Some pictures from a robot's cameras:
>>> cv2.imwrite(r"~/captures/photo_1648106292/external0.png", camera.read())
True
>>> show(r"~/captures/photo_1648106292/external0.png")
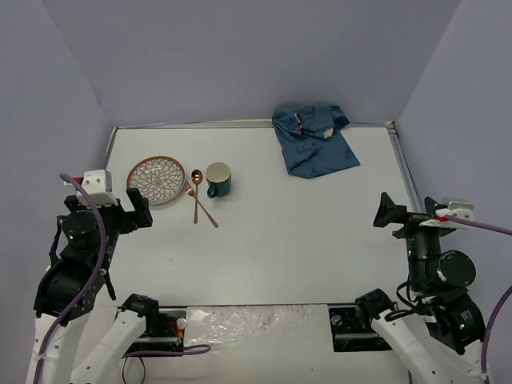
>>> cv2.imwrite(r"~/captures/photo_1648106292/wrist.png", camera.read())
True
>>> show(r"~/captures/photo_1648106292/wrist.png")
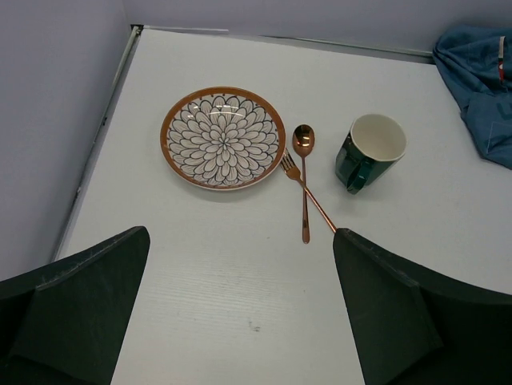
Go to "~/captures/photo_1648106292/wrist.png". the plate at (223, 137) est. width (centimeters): 20.3
